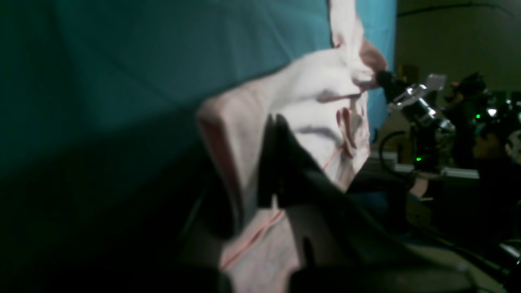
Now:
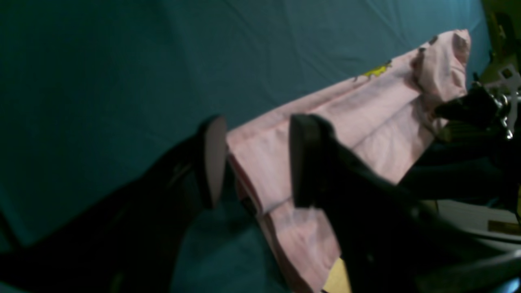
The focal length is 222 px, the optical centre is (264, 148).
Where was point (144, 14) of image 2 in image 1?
[70, 127]
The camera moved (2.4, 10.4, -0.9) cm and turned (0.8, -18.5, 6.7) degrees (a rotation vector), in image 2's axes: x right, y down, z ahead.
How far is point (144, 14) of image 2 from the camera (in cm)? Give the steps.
In image 1: (70, 127)
Lens distortion: small
Corrected for the turn = (70, 127) rotated by (-0.8, 18.5, -6.7) degrees = (171, 149)
Parallax in y = 149 - 14 = 135 px
Pixels from centre = 149 - 148 = 1 px
Depth = (focal length * move down - pixels from centre * move ahead) / parallax = (222 * 10.4 - 1 * (-0.9)) / 135 = (2308.8 - (-0.9)) / 135 = 2309.7 / 135 = 17.1 cm
